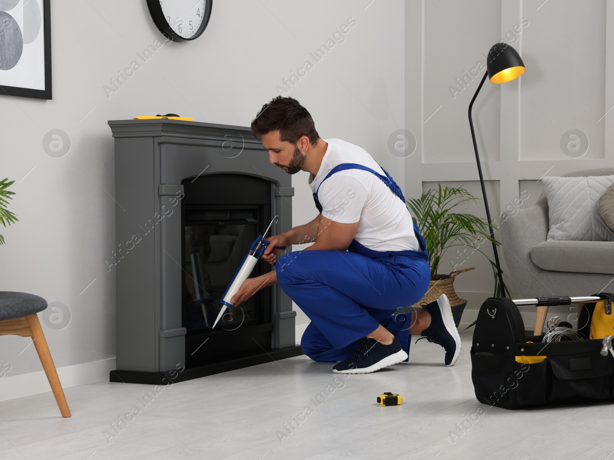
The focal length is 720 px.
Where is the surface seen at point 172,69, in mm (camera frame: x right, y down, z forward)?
(-571, -684, 3066)

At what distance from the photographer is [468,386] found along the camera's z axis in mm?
2550

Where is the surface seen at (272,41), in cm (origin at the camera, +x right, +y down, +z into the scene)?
(-17, -95, 364)

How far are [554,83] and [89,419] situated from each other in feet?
10.7

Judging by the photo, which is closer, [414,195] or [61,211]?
[61,211]

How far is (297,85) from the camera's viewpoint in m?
3.79

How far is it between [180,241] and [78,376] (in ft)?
2.06

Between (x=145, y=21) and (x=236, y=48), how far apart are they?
578 mm

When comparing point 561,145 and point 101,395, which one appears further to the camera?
point 561,145

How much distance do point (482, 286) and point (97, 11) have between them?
2.81 metres

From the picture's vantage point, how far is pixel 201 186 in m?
2.90

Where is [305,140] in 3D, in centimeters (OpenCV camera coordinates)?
(-1, -34, 268)

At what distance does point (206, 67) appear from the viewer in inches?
128

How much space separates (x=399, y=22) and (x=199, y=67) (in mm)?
1940

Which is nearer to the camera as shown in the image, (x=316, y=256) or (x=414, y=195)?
(x=316, y=256)

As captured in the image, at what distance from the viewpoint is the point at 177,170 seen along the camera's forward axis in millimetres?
2750

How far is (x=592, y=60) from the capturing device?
13.4 ft

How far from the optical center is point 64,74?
263cm

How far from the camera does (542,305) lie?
7.71 feet

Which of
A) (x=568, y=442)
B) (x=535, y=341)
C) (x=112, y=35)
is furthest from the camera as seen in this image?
(x=112, y=35)

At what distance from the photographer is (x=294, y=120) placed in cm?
266

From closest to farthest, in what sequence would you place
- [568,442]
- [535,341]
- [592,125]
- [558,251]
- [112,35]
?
[568,442] → [535,341] → [112,35] → [558,251] → [592,125]

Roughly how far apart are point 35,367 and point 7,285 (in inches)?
12.8
